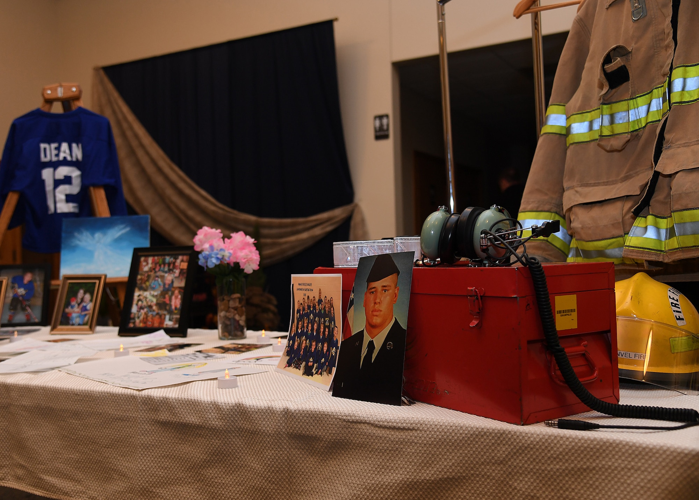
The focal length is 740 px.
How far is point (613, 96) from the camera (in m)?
1.79
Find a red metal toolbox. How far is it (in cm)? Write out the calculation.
Pixel: (506, 338)
Endpoints: (342, 307), (615, 344)
Apparent span = √((615 - 342)² + (344 - 307)²) = 275 px
Actual span ≈ 46.2 cm
Depth = focal length · actual span / apparent span = 740 · 46.2 / 275 = 124.3 cm
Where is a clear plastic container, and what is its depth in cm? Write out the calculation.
Pixel: (358, 251)
Endpoints: (332, 256), (393, 244)
Apparent span = √((393 - 332)² + (256 - 244)²) = 62 px
Actual span ≈ 12.8 cm
Depth = focal length · actual span / apparent span = 740 · 12.8 / 62 = 152.8 cm
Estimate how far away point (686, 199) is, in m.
1.60
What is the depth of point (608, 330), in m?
1.28
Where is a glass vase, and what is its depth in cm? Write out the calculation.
Pixel: (231, 307)
Endpoints: (230, 276), (232, 338)
Apparent span = √((232 - 230)² + (338 - 276)²) = 62 px
Actual span ≈ 17.1 cm
Depth = focal length · actual span / apparent span = 740 · 17.1 / 62 = 204.1 cm
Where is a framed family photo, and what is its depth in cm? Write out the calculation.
Pixel: (158, 291)
Endpoints: (141, 334), (174, 246)
Apparent span = √((174 - 141)² + (334 - 246)²) = 94 px
Actual span ≈ 28.3 cm
Depth = focal length · actual span / apparent span = 740 · 28.3 / 94 = 222.8 cm
